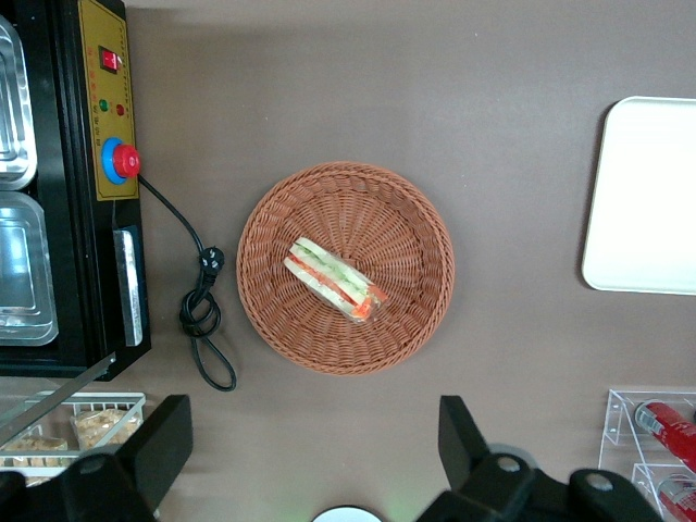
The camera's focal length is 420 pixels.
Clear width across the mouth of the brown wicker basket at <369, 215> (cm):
27.4
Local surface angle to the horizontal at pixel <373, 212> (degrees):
2
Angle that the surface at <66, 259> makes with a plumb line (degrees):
87
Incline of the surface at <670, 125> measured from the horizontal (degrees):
0
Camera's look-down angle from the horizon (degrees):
79
